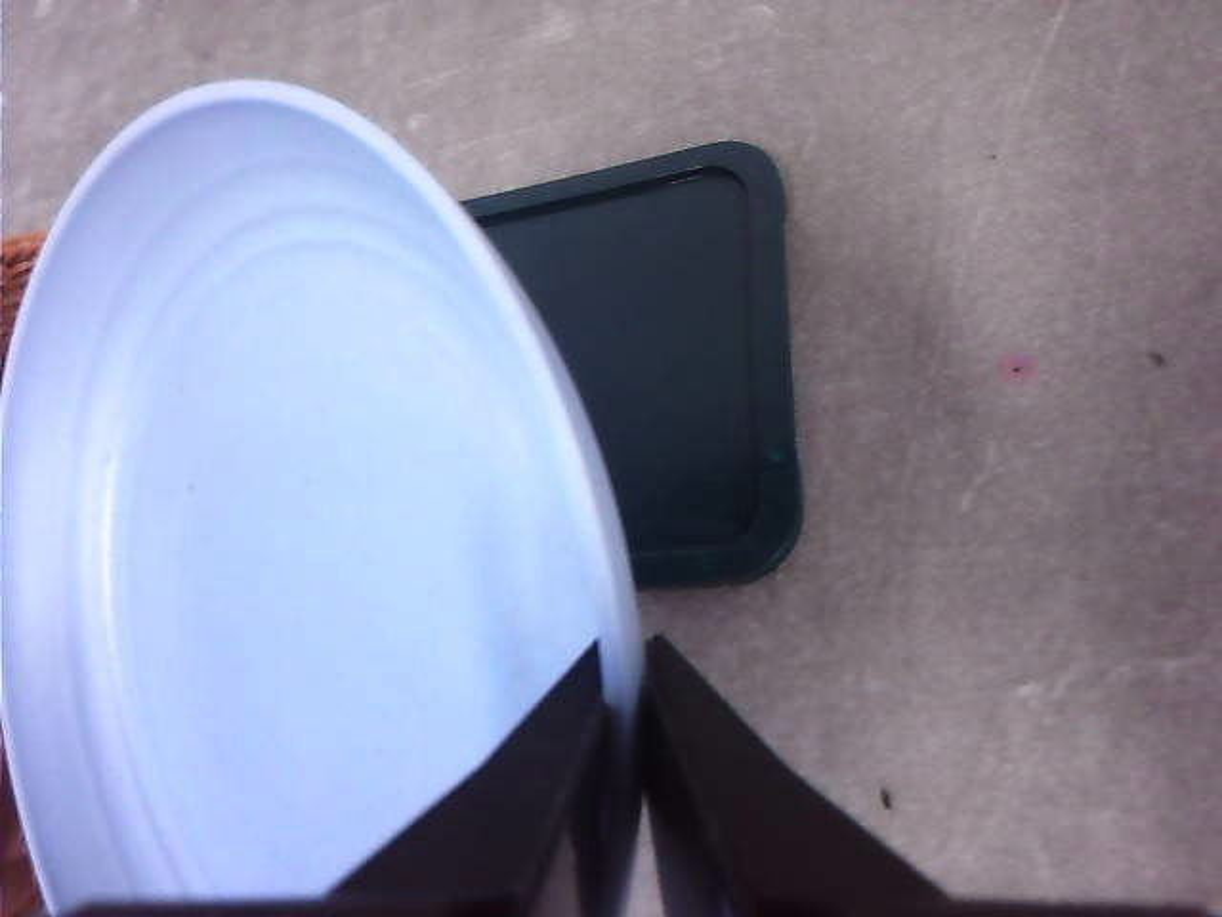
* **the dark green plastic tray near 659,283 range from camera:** 31.4 centimeters
